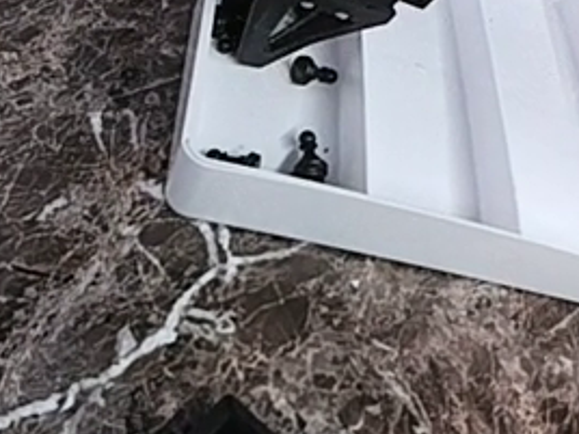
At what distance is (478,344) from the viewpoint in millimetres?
342

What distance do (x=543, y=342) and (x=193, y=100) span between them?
0.678 feet

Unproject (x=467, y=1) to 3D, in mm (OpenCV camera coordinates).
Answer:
(115, -141, 460)

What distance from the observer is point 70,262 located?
29.7 centimetres

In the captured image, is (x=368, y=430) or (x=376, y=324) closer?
(x=368, y=430)

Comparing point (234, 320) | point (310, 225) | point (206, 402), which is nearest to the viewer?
point (206, 402)

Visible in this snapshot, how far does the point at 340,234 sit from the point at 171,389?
0.342ft

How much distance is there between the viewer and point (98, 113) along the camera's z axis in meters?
0.340

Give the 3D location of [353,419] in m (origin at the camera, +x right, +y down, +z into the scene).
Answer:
(0.027, 0.084, 0.300)

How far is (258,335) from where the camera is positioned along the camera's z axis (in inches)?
12.07

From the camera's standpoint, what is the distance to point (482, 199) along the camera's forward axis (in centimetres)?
38.3

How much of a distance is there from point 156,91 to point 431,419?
202 mm

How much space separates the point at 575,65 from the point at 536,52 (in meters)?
0.030

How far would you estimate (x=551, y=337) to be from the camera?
35.9 centimetres

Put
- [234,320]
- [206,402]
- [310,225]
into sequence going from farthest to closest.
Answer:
[310,225] → [234,320] → [206,402]

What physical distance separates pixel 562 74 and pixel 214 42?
0.242 metres

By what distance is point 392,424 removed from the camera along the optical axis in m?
0.305

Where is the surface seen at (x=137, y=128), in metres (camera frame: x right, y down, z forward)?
(-0.071, -0.042, 0.344)

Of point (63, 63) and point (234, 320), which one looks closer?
point (234, 320)

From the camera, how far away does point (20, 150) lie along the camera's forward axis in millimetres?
317

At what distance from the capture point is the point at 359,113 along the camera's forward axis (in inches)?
14.10

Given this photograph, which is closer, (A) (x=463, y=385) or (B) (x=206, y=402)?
(B) (x=206, y=402)

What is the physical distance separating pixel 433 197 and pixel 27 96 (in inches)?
8.11
